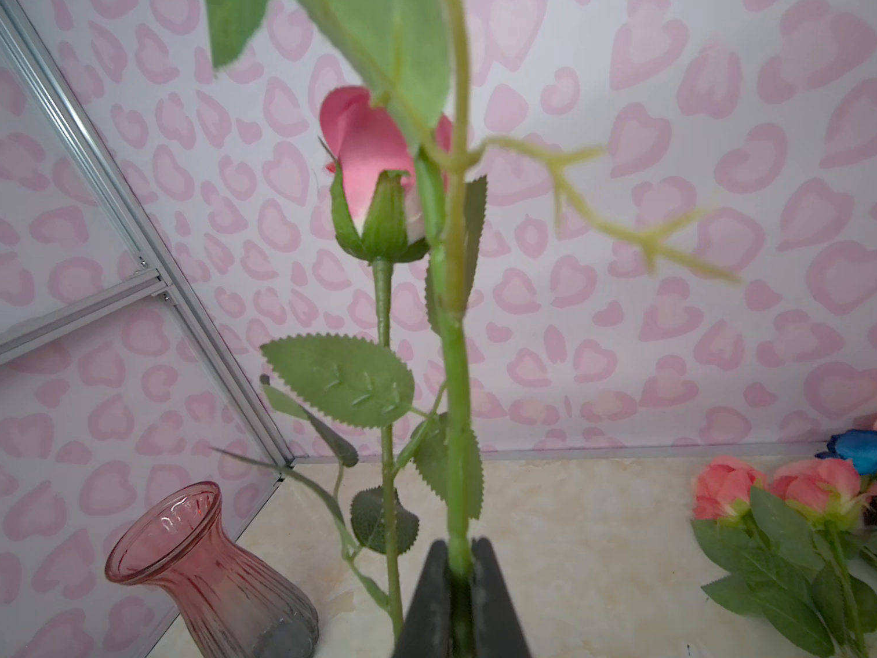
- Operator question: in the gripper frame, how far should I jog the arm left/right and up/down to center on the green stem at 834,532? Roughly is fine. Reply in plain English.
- To line the gripper up with the green stem at 834,532 in its own frame, it should move 35 centimeters to the right and 22 centimeters down.
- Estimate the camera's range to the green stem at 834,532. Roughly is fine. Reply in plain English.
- The distance between the lens and the green stem at 834,532 is 36 centimeters.
